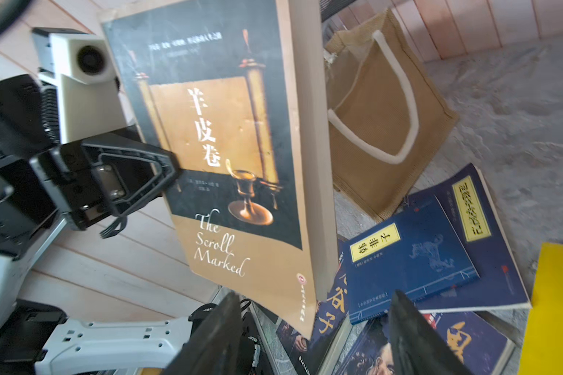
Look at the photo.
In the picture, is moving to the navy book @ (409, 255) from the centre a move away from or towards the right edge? towards
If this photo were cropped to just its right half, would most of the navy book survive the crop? yes
